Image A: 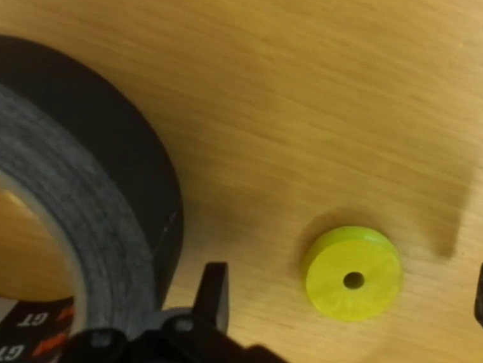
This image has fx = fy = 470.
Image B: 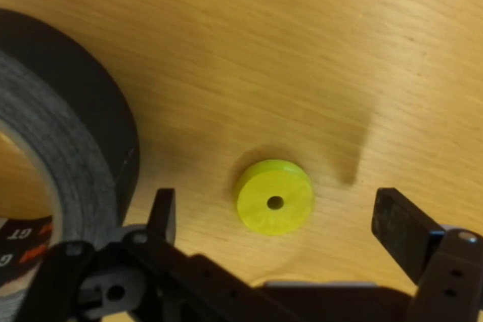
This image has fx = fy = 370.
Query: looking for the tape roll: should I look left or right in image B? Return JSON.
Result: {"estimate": "left"}
